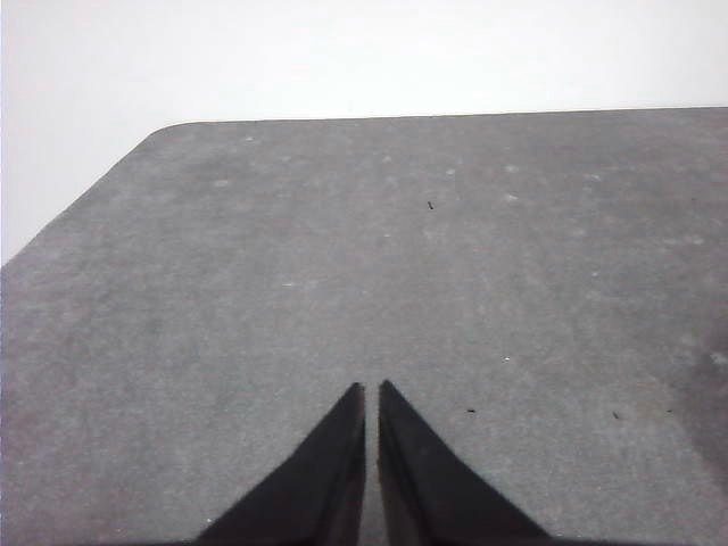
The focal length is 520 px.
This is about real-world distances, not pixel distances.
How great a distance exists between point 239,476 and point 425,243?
23.8 cm

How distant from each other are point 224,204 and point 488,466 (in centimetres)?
35.4

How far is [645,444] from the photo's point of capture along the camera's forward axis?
0.250 m

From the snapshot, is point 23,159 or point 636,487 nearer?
point 636,487

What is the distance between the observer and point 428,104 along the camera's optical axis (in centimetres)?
70.0

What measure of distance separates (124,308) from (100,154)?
459 mm

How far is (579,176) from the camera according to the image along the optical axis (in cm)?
52.3

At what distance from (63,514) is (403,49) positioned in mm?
611

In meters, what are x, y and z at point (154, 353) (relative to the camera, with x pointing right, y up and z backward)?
(-0.133, -0.048, -0.315)

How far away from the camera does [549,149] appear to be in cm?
59.1

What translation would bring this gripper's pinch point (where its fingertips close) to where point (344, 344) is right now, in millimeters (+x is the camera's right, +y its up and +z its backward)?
(-19, -14, -194)

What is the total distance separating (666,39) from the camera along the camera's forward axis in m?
0.663

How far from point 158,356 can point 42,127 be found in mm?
551

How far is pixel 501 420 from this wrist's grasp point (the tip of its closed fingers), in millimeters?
162

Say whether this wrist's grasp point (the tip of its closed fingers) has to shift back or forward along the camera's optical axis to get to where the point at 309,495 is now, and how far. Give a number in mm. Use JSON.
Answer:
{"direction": "back", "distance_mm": 47}

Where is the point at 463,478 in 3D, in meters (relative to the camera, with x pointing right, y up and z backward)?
(0.014, -0.032, -0.080)

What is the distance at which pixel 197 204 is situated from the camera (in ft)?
1.621

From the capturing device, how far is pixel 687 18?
651 millimetres

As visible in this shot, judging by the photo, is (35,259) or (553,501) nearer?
(553,501)

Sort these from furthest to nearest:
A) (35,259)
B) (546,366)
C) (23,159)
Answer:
(23,159)
(35,259)
(546,366)

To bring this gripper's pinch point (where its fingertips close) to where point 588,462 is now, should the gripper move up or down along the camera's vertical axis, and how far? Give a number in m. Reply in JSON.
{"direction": "down", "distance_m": 0.059}

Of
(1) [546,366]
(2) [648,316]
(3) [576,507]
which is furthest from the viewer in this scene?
(2) [648,316]

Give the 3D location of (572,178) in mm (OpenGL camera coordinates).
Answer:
(201, 96, -520)

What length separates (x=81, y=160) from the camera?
2.367 feet

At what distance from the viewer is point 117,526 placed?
22.2 cm

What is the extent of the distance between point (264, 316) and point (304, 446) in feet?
0.847

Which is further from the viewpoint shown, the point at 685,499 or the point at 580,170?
the point at 580,170
